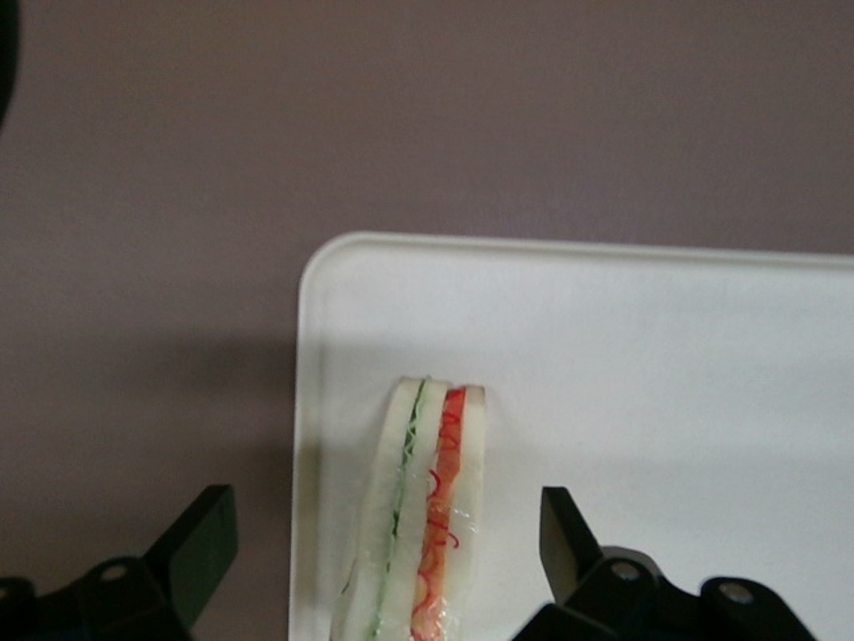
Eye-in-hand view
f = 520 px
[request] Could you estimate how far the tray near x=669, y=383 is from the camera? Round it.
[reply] It's about 11 inches away.
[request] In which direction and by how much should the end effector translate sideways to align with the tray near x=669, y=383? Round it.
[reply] Roughly 6 inches to the right.
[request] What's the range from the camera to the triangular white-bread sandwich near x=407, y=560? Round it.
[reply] 9 inches or so.
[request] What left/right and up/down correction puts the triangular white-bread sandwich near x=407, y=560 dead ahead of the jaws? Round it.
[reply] Roughly 0 inches to the right and 2 inches down.
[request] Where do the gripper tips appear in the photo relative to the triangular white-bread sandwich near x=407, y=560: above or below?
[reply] The gripper tips appear above the triangular white-bread sandwich near x=407, y=560 in the photo.
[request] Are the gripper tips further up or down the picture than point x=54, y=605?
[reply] In the picture, the gripper tips appear further up.
